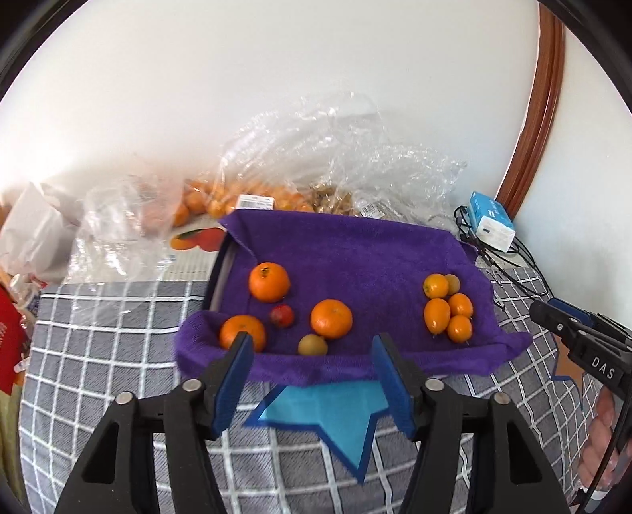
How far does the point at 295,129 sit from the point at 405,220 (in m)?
0.222

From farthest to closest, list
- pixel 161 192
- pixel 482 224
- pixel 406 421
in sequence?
1. pixel 482 224
2. pixel 161 192
3. pixel 406 421

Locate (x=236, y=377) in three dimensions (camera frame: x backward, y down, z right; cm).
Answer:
(-8.1, 4.5, -3.0)

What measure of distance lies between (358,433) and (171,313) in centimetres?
21.9

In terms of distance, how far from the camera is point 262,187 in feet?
1.188

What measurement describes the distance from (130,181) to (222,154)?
0.151 m

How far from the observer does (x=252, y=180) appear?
360mm

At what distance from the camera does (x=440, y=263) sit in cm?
33.6

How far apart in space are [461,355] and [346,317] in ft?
0.412

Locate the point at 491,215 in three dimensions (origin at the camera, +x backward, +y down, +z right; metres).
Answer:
(-0.398, -0.090, 0.351)

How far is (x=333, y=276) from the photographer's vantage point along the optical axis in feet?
0.959

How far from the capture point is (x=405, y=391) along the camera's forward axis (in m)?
0.068

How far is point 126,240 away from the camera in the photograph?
0.811 ft

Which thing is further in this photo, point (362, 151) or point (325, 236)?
point (362, 151)

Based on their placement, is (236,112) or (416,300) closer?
(416,300)

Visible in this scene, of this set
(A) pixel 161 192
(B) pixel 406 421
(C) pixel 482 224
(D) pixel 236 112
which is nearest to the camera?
(B) pixel 406 421

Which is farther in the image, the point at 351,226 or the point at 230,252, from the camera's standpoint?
the point at 351,226

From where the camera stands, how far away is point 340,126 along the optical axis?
0.366m

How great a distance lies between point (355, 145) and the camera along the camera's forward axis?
382 mm

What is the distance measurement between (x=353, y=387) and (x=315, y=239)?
0.197 m

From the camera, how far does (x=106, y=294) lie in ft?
0.699

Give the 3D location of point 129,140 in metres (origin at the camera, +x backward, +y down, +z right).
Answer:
(-0.317, -0.222, -0.340)

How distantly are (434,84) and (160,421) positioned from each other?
0.556 m
